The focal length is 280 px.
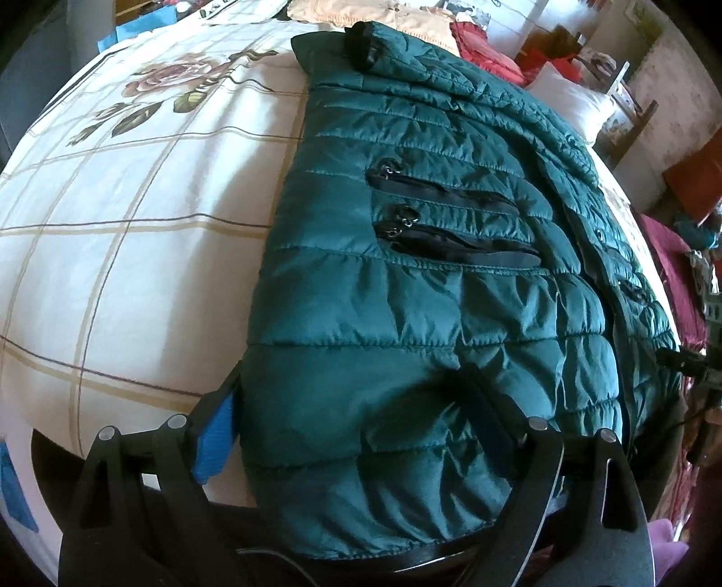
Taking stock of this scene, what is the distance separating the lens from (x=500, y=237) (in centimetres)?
14.9

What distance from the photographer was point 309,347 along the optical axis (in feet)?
0.32

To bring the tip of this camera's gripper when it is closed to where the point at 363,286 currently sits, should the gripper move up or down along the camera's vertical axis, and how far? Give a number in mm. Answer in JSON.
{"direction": "up", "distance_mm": 39}

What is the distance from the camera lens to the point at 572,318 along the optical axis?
0.404ft

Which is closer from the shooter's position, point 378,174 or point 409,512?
point 409,512

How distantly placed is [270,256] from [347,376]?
0.06 meters

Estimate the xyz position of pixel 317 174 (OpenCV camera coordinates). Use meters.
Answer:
(-0.021, -0.063, 0.135)

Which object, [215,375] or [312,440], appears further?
[215,375]

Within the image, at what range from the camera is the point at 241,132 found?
0.18 meters

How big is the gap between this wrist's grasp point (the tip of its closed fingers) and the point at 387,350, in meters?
0.03

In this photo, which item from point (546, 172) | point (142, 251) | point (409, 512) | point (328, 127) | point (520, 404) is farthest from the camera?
point (546, 172)

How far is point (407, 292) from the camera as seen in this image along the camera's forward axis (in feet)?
0.38

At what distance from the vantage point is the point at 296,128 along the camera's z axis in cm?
20.0

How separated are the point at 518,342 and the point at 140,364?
18.3 cm

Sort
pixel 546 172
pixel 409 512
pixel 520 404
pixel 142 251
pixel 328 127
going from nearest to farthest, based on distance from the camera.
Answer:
pixel 409 512 → pixel 520 404 → pixel 142 251 → pixel 328 127 → pixel 546 172

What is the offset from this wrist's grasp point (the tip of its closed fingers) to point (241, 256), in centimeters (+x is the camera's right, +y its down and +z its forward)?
(-6.2, -5.6, 0.9)

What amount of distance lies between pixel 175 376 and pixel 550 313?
19.1 centimetres

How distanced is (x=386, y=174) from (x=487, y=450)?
146mm

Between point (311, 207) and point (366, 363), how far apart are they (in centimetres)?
7.4

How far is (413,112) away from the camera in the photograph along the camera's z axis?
19.9cm

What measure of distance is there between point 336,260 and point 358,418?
6.3 cm

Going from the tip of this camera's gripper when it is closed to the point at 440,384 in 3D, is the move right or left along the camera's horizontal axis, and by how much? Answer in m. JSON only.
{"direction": "right", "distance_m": 0.033}

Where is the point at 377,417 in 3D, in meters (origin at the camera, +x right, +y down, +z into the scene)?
(0.007, 0.043, 0.091)

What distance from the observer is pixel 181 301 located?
0.12m

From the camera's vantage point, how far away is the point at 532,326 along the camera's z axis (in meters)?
0.12

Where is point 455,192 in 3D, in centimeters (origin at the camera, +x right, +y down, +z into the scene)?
(6.2, -6.5, 15.9)

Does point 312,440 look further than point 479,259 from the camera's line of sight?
No
